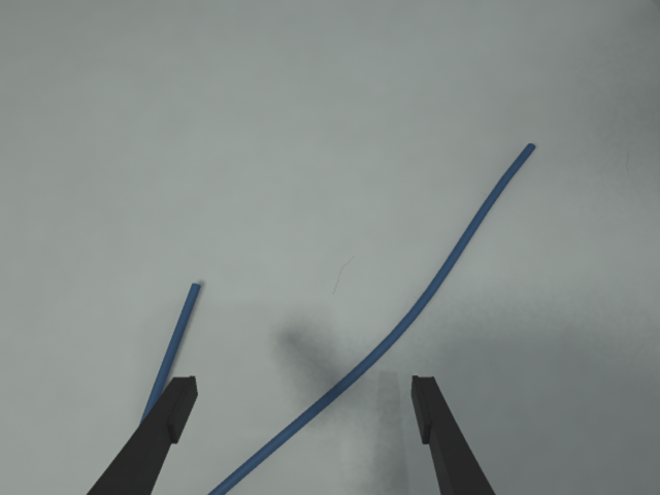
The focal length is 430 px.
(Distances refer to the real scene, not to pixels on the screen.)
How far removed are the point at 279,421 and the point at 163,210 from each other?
117 mm

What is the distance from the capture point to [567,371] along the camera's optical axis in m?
0.171

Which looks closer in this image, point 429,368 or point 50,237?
point 429,368

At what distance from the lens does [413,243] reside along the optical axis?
199 millimetres

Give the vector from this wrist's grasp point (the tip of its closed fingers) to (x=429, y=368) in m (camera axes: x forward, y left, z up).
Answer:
(0.039, -0.049, -0.006)

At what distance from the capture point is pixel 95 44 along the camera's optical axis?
269mm

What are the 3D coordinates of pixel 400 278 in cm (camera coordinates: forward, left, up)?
(19.2, -3.2, -1.4)

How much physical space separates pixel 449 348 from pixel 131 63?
0.242m

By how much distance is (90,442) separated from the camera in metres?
0.174

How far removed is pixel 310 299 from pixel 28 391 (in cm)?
12.7

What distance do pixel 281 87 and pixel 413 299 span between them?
0.141m

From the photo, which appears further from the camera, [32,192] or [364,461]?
[32,192]

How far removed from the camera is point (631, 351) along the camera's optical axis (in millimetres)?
173

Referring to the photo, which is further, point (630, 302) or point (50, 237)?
point (50, 237)

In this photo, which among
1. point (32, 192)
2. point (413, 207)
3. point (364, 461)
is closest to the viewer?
point (364, 461)

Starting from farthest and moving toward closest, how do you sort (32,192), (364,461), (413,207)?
(32,192) → (413,207) → (364,461)

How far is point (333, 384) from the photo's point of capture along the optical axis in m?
0.176

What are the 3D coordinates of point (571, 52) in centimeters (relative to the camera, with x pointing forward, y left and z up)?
(23.8, -13.4, 10.8)

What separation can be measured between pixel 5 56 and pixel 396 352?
298 mm

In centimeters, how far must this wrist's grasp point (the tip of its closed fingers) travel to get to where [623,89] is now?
22.4

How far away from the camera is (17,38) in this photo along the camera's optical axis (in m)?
0.276

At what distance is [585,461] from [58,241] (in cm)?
24.8

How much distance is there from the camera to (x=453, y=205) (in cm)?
20.5

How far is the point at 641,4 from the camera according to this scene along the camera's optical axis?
24.9 centimetres

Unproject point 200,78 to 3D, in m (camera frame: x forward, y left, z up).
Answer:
(0.250, 0.075, 0.098)

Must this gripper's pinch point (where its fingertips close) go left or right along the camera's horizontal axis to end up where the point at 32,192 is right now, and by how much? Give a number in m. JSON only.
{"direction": "left", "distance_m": 0.148}

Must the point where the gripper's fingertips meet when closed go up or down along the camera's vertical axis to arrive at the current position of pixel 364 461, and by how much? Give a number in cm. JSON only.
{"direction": "down", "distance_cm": 3.8}
